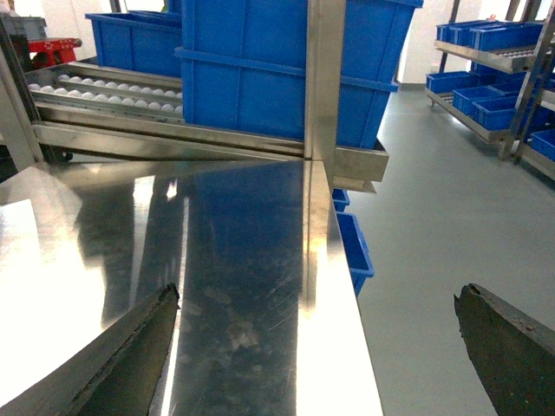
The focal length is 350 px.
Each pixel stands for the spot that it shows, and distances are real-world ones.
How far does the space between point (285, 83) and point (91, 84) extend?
0.66 metres

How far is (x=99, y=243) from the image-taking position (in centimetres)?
47.3

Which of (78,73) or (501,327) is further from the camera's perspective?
(78,73)

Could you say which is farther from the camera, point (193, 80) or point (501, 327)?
point (193, 80)

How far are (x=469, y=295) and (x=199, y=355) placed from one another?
28.0 cm

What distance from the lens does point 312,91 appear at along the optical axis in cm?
66.5

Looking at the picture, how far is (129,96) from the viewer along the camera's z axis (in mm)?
1040

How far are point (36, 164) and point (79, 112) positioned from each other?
0.461 ft

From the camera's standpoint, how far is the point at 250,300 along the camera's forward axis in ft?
1.25

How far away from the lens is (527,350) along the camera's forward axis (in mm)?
72

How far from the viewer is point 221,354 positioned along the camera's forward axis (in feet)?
1.05

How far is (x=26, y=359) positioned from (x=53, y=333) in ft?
0.10

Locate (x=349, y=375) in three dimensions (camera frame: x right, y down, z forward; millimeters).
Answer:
(57, 139, 300)

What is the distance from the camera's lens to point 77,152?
77.1cm

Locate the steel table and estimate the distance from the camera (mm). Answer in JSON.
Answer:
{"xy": [235, 261], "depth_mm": 442}

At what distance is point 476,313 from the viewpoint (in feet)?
0.29

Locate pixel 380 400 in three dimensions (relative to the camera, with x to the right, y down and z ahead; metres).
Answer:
(0.079, 0.153, 0.285)

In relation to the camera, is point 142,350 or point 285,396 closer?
point 142,350
